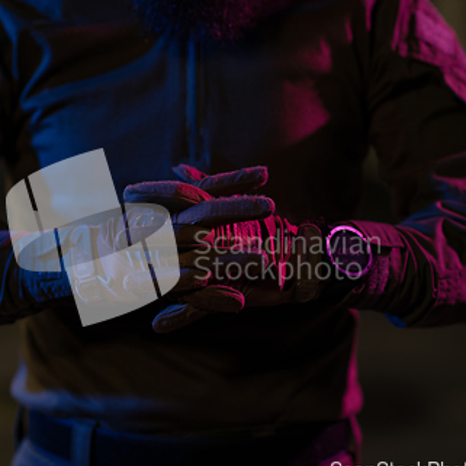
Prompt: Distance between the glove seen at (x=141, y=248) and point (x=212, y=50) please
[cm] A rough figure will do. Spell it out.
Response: twenty-seven centimetres

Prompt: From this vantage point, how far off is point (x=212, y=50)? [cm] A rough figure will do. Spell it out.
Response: one hundred five centimetres

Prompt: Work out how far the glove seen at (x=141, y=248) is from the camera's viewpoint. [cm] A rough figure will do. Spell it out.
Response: ninety-one centimetres

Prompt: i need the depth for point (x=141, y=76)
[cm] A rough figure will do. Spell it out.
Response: one hundred five centimetres

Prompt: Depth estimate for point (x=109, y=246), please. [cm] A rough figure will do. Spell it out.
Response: ninety-three centimetres

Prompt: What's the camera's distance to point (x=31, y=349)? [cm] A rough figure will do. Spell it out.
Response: one hundred thirteen centimetres

